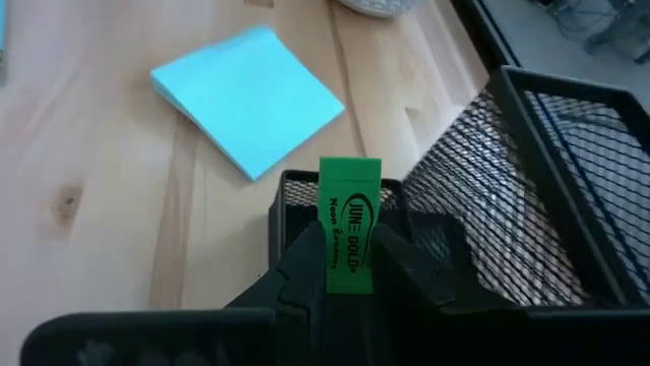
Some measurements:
Q1. Tell me if the green eraser at 350,224 is beyond 9.6 inches from the camera. True or false?
A1. False.

Q2. Depth reading at point 52,150?
A2. About 5.7 inches.

Q3. What distance separates point 41,26 from the camera?
A3. About 7.0 inches.

